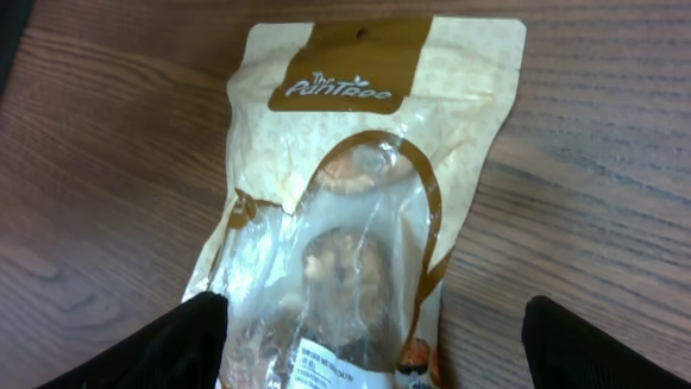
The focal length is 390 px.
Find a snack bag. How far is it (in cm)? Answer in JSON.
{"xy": [371, 99], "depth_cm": 17.7}
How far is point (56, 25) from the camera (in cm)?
31.2
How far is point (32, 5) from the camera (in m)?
0.328
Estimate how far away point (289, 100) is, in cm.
19.1
